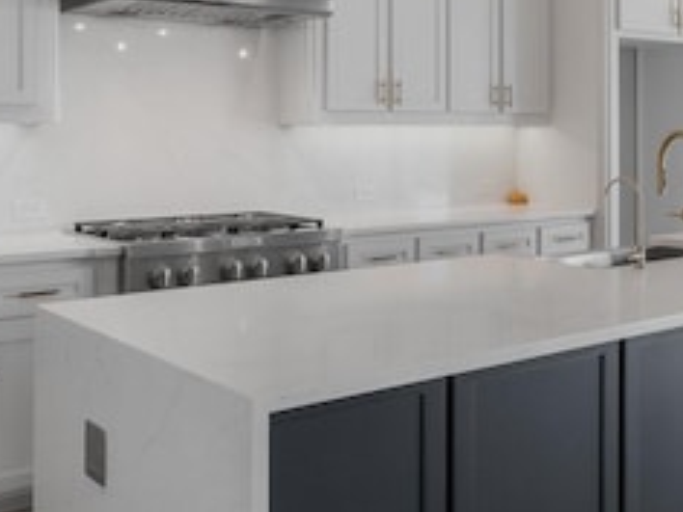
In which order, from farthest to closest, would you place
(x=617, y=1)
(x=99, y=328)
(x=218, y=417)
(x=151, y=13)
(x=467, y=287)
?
1. (x=617, y=1)
2. (x=151, y=13)
3. (x=467, y=287)
4. (x=99, y=328)
5. (x=218, y=417)

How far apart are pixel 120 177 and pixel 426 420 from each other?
2.70 m

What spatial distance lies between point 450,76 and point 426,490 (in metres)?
3.23

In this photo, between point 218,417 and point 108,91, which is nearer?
point 218,417

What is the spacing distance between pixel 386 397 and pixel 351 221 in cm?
285

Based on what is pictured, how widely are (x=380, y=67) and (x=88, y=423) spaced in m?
2.88

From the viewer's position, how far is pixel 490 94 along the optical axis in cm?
533

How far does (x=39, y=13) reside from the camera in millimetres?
4044

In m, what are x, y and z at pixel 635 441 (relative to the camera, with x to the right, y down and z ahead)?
(0.73, 0.46, 2.67)

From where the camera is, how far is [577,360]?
2.51 metres

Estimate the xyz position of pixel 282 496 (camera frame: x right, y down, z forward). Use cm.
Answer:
(-10, 43, 206)

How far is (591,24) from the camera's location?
17.4 feet

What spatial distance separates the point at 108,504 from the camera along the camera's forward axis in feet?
7.63

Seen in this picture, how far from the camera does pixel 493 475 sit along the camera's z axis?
239cm

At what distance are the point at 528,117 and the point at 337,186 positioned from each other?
107cm

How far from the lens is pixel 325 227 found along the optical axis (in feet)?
15.3

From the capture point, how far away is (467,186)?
18.8 ft

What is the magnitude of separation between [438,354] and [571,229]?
3378 mm

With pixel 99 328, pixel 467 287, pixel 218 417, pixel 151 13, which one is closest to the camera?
pixel 218 417

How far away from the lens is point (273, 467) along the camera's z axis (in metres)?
2.04

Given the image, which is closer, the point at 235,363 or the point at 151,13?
the point at 235,363

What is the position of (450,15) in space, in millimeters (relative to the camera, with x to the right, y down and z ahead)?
(525, -1167, 5133)

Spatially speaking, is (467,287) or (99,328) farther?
(467,287)
